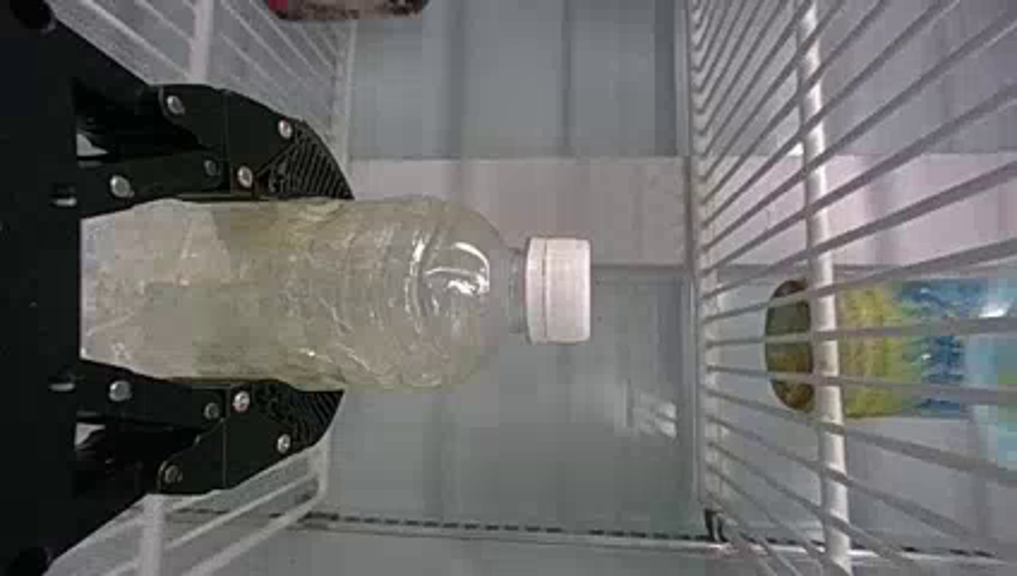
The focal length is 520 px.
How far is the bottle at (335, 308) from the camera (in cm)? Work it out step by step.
Physical size ≈ 5.4 cm
Edges: (335, 200), (335, 387)
Size in pixels = 387 - 200 = 187 px
Depth = focal length · physical size / size in pixels = 520 · 5.4 / 187 = 15.0 cm
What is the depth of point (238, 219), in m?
0.143
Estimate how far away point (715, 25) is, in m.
0.368
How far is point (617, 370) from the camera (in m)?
0.399
